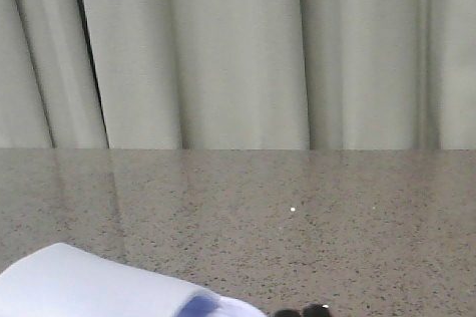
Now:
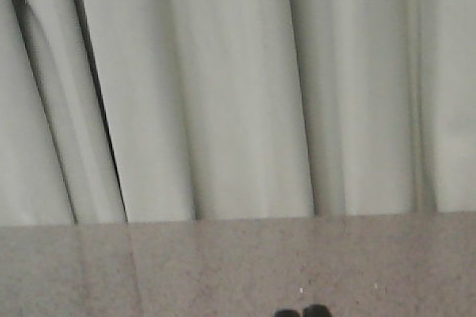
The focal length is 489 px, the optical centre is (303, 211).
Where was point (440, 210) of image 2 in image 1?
[443, 148]
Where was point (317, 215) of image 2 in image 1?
[313, 148]
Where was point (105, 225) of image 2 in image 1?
[85, 149]
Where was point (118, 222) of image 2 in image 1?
[99, 148]
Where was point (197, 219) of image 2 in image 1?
[185, 148]
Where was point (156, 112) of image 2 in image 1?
[142, 26]
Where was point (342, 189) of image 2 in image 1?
[340, 122]
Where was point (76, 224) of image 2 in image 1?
[54, 148]
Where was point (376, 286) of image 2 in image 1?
[374, 208]
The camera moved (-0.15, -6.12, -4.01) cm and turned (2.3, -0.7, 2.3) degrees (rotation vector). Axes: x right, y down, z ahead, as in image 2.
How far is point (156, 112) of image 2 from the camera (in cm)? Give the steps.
Same point in image 1: (142, 26)
Lens distortion: small
Corrected for the turn = (142, 26) rotated by (-2.3, 0.7, -2.3) degrees = (144, 55)
Disparity in y = 55 − 112 = -57 px
Pixels from centre = 55 − 211 = -156 px
Depth = (focal length × move down − pixels from centre × move ahead) / disparity = (489 × (-6.12) − (-156) × (-4.01)) / (-57) = (-2992.68 − 625.56) / (-57) = -3618.24 / (-57) = 63.5 cm
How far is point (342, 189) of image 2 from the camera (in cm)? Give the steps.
Same point in image 1: (340, 122)
Lens distortion: small
Corrected for the turn = (340, 122) rotated by (-2.3, 0.7, -2.3) degrees = (343, 141)
Disparity in y = 141 − 189 = -48 px
Pixels from centre = 141 − 211 = -70 px
Depth = (focal length × move down − pixels from centre × move ahead) / disparity = (489 × (-6.12) − (-70) × (-4.01)) / (-48) = (-2992.68 − 280.7) / (-48) = -3273.38 / (-48) = 68.2 cm
